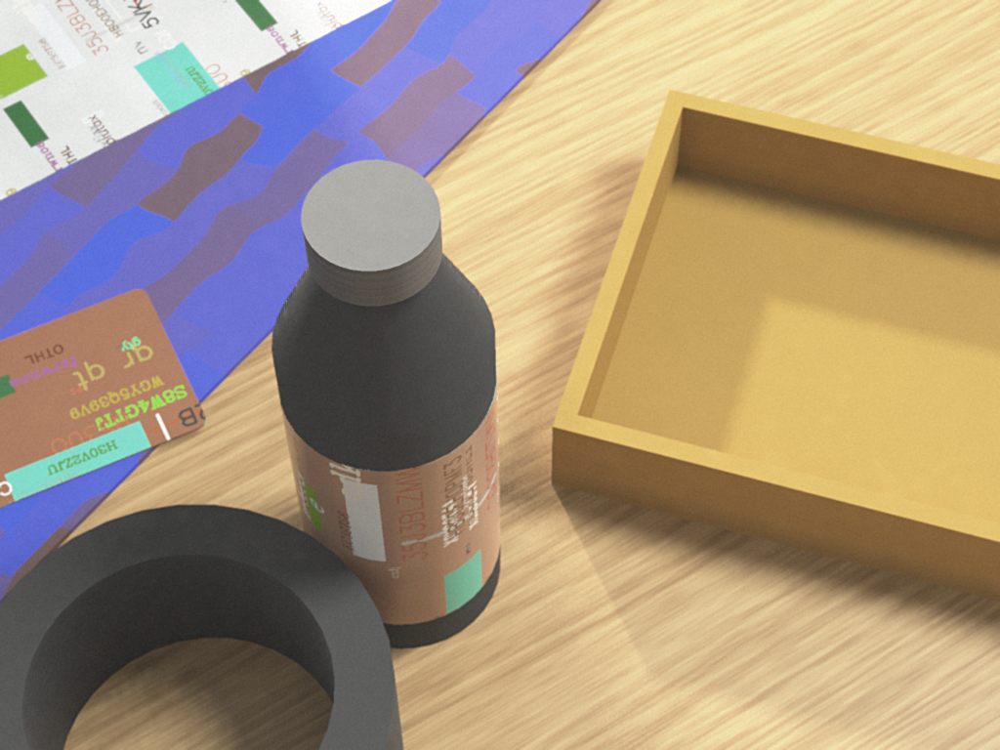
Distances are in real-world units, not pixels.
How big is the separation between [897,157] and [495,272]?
0.408ft

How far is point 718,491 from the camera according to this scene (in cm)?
58.1

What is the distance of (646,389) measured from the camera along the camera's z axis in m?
0.618

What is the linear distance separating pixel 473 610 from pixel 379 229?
6.06 inches

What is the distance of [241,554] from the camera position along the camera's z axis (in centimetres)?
53.9

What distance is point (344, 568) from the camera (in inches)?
21.13

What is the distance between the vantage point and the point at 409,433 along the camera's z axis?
1.591 ft

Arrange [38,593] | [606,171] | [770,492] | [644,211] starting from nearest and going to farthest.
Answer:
[38,593] < [770,492] < [644,211] < [606,171]

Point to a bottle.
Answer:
(393, 402)

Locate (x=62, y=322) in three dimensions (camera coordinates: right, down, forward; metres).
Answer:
(-0.130, -0.016, 0.633)

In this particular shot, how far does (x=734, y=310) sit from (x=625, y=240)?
0.144ft

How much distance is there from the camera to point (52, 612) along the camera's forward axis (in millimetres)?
531

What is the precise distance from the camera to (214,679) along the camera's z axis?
1.880 ft

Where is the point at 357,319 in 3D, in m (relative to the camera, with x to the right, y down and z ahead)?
(-0.031, -0.012, 0.467)

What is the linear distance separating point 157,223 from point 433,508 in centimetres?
18.2

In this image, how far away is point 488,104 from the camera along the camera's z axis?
2.226 ft

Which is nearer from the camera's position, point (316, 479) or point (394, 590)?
point (316, 479)

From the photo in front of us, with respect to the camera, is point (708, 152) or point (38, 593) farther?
point (708, 152)
